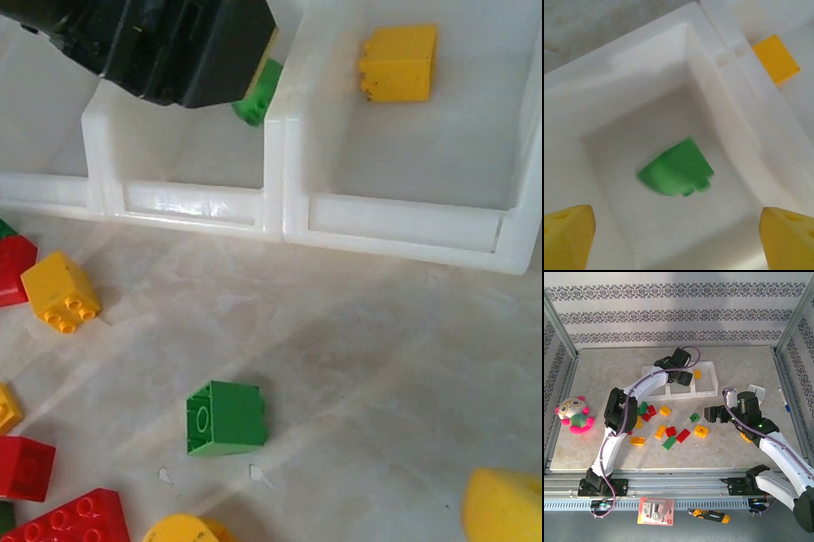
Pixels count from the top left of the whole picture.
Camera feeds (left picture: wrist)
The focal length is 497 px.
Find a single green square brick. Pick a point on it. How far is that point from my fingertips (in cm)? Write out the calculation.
Where the fingertips would meet: at (222, 493), depth: about 9.3 cm
Single green square brick: at (226, 417), depth: about 24.3 cm
Forward = object depth - fingertip depth = 24.3 - 9.3 = 15.0 cm
Right of the fingertips: about 0.3 cm
Down from the fingertips: about 1.9 cm
Distance = sqrt(forward^2 + right^2 + down^2) = sqrt(15.0^2 + 0.3^2 + 1.9^2) = 15.1 cm
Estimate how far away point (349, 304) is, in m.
0.278
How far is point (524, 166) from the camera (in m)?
0.224
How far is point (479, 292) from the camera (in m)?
0.257
